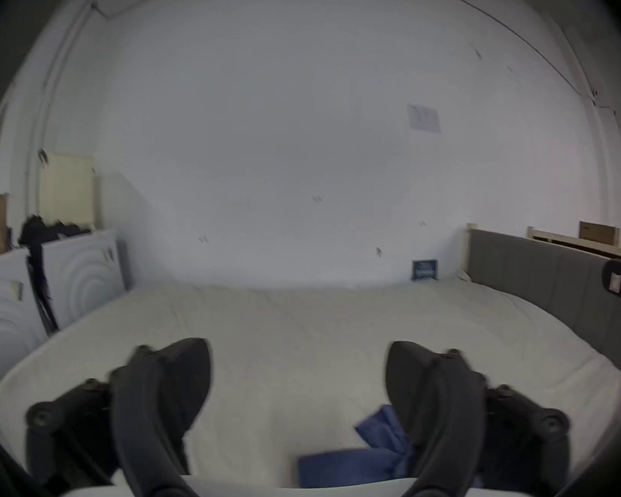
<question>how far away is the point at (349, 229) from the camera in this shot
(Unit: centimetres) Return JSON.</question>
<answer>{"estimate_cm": 113.3}</answer>
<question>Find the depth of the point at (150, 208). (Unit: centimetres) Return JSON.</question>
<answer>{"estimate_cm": 106.7}</answer>
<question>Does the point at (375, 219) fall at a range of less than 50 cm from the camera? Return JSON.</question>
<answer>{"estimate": false}</answer>
